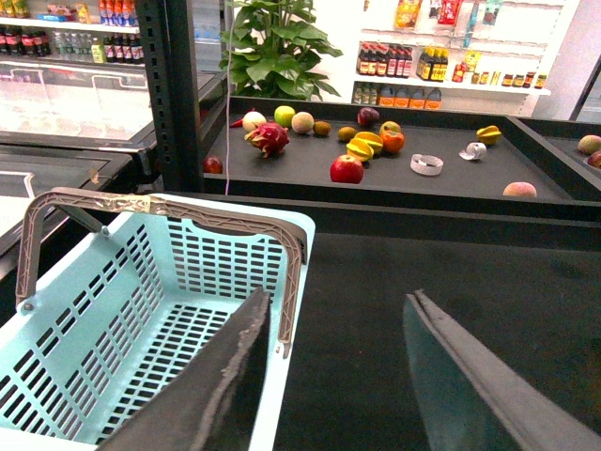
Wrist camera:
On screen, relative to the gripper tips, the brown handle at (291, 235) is higher.
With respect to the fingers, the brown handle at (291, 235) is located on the left.
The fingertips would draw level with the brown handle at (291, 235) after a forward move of 21.4 cm.
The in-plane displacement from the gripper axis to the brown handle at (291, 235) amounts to 1.8 cm to the left and 10.8 cm down.
